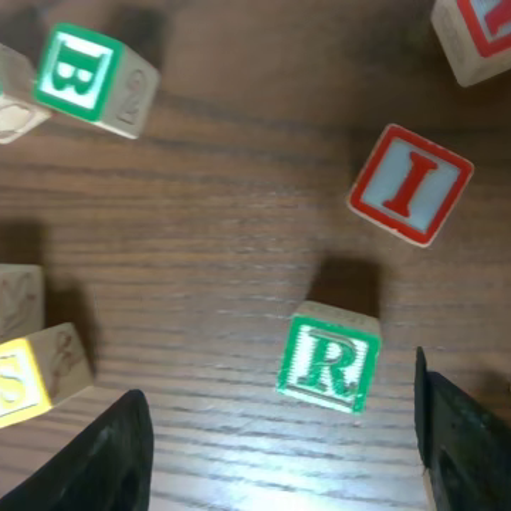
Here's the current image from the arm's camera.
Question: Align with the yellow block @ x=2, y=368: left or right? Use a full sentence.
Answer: To line up with the yellow block @ x=2, y=368, the gripper must shift left.

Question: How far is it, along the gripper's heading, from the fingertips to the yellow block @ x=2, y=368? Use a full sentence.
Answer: Measured along the approach axis, the fingertips are short of the yellow block @ x=2, y=368 by 2.7 in.

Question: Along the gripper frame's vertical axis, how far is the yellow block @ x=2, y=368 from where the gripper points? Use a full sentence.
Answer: The up/down move of the end effector in its own frame that lines it up with the yellow block @ x=2, y=368 is 1.6 in down.

